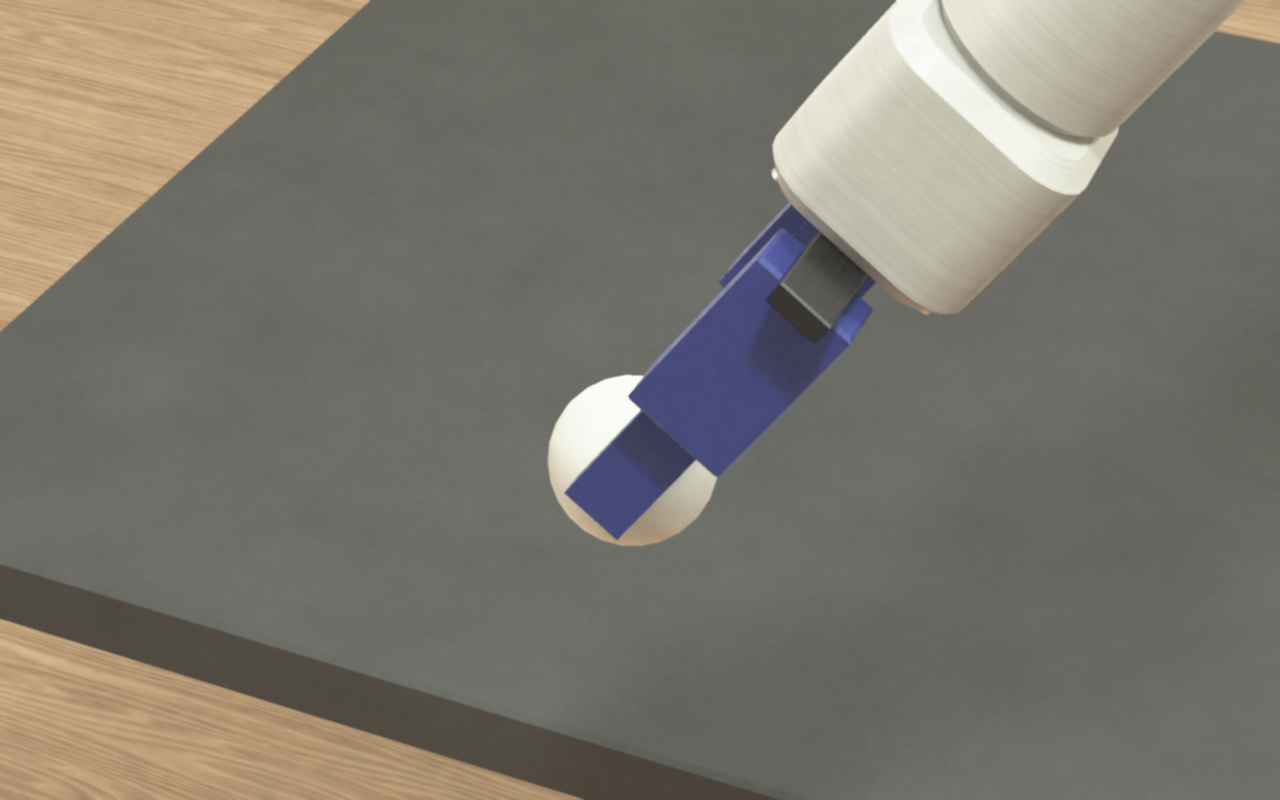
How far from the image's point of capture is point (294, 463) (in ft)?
3.69

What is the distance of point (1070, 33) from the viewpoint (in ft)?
2.04

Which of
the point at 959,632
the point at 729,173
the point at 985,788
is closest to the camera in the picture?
the point at 985,788

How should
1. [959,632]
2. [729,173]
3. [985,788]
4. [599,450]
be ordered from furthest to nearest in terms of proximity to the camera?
[729,173] > [959,632] > [985,788] > [599,450]

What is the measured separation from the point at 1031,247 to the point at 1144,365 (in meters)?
0.09

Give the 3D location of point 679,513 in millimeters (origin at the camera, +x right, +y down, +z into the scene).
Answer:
(9, 26, 718)

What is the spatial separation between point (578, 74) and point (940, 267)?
72.0cm

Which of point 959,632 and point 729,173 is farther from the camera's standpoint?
point 729,173

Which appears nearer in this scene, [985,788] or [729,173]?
[985,788]

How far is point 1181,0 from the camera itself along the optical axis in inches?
24.21

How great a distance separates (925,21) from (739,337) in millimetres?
77

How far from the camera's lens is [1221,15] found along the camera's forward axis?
624 millimetres

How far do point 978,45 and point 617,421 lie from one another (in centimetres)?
13.4

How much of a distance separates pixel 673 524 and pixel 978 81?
14.1 centimetres

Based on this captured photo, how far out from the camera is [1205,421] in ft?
3.73

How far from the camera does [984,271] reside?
0.65 meters

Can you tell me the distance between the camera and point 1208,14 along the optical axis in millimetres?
621

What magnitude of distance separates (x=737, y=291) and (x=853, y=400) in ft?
1.64

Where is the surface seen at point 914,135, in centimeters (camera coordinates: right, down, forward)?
(5.6, -5.4, 63.6)

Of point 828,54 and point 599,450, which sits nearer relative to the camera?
point 599,450

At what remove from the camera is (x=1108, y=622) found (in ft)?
3.42

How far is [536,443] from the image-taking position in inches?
44.56

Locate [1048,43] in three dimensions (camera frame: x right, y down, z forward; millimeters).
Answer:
(82, -71, 624)
